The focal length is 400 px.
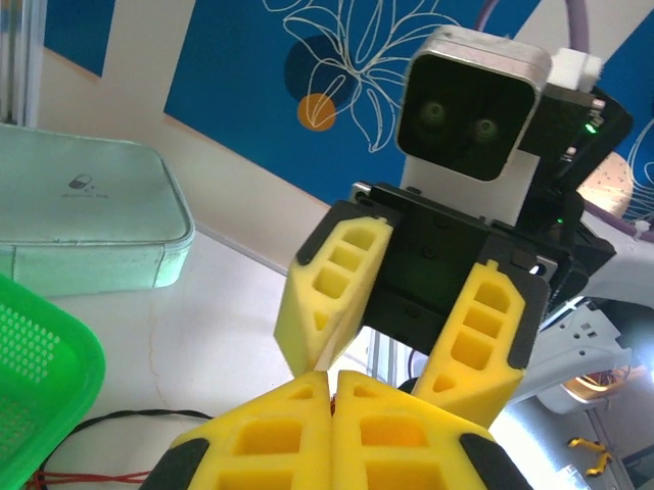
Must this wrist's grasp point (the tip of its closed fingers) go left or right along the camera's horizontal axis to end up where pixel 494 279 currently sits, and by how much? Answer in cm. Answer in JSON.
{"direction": "right", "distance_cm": 5.6}

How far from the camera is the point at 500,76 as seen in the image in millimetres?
124

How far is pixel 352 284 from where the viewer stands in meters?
0.13

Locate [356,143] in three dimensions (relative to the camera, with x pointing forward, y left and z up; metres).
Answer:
(0.652, -0.046, 0.164)

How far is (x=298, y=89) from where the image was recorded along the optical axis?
62.1 cm

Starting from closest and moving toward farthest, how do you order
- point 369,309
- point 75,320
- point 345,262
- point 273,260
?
point 345,262 < point 369,309 < point 75,320 < point 273,260

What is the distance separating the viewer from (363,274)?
137 mm

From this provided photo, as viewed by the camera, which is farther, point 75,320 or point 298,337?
point 75,320

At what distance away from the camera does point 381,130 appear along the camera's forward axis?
63.5cm

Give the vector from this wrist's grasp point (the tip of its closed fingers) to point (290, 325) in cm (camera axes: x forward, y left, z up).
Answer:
(3.7, 1.4, 0.9)

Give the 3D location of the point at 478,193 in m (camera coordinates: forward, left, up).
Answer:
(0.174, -0.066, 0.022)

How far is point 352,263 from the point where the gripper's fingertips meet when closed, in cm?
5.8

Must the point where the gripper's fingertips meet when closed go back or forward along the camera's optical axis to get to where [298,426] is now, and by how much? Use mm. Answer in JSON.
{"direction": "back", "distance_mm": 21}

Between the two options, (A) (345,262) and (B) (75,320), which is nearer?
(A) (345,262)

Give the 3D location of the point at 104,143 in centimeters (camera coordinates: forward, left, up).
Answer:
(59.6, 33.3, 15.1)

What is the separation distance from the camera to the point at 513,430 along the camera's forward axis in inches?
26.48

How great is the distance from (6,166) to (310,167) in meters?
0.41

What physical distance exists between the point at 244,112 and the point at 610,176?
549mm

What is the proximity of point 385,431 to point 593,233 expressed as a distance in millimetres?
295

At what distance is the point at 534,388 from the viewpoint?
0.44 m

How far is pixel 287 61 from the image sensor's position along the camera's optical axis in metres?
0.60

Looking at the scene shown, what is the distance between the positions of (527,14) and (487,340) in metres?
0.56

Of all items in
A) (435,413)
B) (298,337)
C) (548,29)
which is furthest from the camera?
(548,29)

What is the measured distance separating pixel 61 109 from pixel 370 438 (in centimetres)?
82.9

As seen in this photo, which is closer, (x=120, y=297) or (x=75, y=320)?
(x=75, y=320)

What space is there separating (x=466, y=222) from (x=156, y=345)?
45.8 cm

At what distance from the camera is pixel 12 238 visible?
1.361 ft
